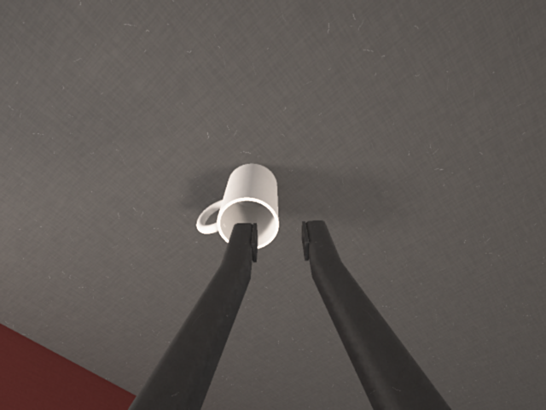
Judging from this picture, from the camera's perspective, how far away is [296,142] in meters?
0.377

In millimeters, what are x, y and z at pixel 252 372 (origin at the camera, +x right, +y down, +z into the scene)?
(-41, 340, 609)

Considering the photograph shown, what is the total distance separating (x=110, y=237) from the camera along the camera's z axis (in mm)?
446

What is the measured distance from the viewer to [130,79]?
34.0 cm

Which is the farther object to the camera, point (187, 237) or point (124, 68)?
point (187, 237)

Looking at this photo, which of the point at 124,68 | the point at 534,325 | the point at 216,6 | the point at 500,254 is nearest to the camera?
the point at 216,6

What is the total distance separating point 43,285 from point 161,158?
1.042 feet

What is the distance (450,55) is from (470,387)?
0.670 m

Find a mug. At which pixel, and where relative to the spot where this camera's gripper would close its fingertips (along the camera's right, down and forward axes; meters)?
(246, 189), offset (-0.032, -0.028, 0.199)

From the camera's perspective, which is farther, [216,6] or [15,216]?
[15,216]

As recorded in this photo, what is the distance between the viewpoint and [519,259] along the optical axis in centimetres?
47.0

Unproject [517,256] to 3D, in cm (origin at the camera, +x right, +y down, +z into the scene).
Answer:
(38.0, 8.0, 46.8)

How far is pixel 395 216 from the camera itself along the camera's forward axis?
43.1 cm

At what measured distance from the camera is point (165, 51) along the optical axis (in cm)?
32.7

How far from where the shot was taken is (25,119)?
1.184ft

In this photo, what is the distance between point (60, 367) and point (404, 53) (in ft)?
2.508

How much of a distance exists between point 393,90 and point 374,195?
136 mm

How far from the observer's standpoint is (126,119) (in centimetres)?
36.2
